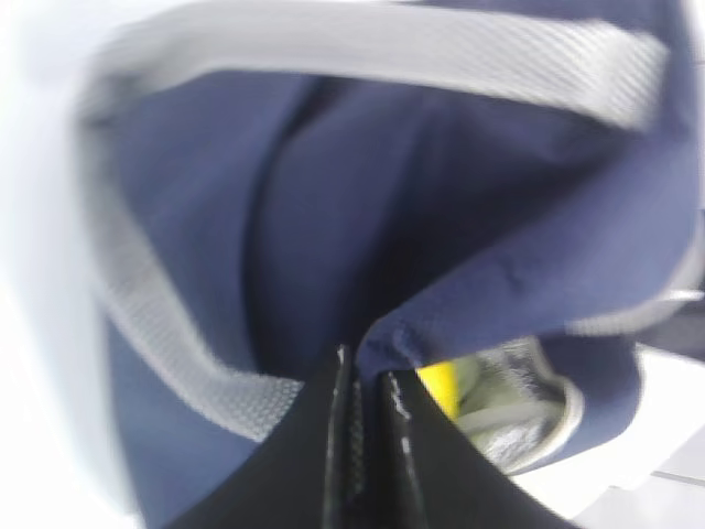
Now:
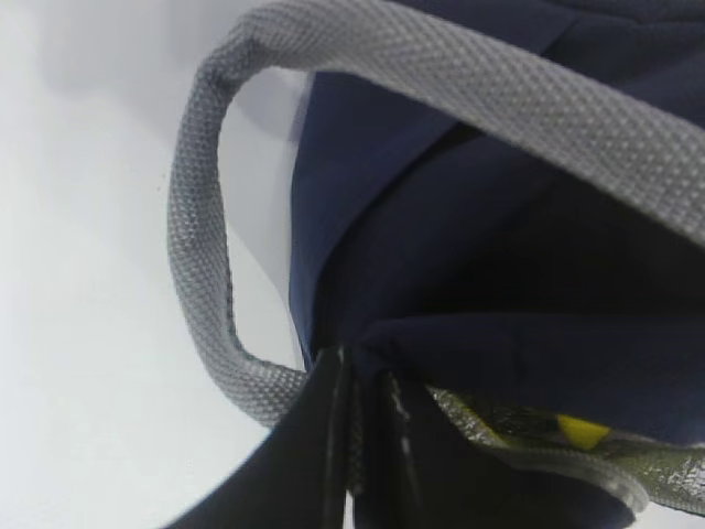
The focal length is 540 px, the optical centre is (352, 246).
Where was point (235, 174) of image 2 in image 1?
out of view
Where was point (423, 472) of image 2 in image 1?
on the gripper
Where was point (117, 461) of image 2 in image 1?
out of view
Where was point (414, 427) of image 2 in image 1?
on the gripper
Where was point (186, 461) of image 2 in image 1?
out of view
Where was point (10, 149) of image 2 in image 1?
out of view
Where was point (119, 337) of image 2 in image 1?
out of view
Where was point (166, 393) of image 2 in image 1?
out of view
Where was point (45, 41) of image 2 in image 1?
out of view
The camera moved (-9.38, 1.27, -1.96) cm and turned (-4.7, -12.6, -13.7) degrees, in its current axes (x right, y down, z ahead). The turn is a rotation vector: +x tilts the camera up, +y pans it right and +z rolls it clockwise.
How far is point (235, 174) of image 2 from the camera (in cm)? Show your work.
Match in image 1: out of view, so can't triangulate
Depth by eye ≈ 22.9 cm
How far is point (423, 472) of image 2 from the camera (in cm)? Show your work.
Match in image 1: it moves with the camera, so can't triangulate
Depth by eye ≈ 7.2 cm
